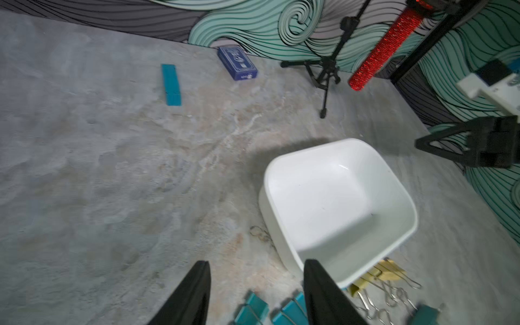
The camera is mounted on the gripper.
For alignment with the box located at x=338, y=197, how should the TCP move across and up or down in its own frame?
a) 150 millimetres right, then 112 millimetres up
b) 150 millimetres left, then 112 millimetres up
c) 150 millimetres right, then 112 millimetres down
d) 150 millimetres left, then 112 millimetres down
c
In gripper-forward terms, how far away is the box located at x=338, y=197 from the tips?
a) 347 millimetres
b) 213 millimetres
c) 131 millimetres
b
